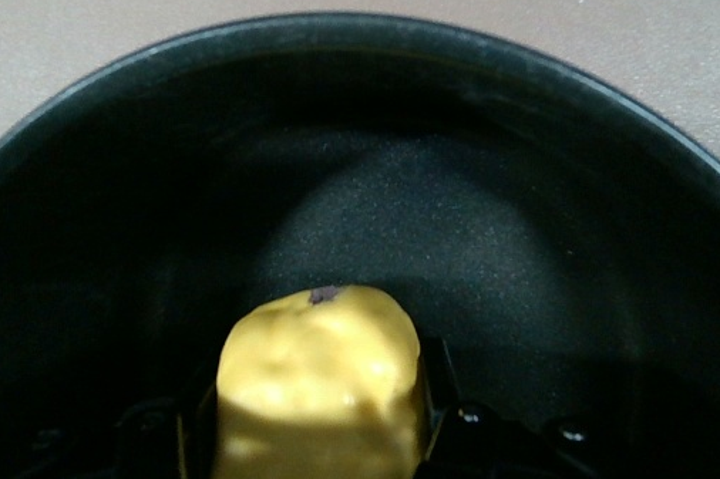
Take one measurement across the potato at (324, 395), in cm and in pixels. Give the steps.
Physical size ≈ 4.8 cm
Endpoints: (215, 395), (427, 395)
Size in pixels = 427 - 215 = 212 px
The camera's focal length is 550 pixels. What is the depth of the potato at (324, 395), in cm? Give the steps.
Depth = focal length × physical size / size in pixels = 550 × 4.8 / 212 = 12.5 cm
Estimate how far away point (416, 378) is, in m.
0.127
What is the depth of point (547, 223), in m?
0.158
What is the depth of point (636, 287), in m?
0.148
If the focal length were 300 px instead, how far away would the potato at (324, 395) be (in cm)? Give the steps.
Depth = focal length × physical size / size in pixels = 300 × 4.8 / 212 = 6.8 cm
